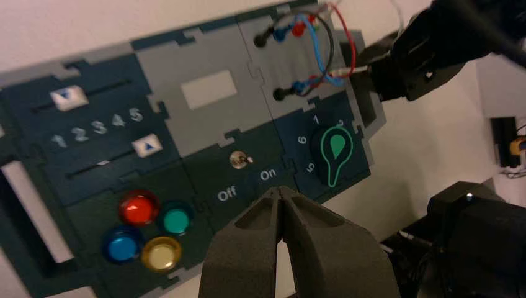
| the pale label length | 4.8 cm |
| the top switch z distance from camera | 26.5 cm |
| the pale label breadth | 2.6 cm |
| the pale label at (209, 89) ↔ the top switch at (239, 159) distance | 7.3 cm |
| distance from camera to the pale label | 25.3 cm |
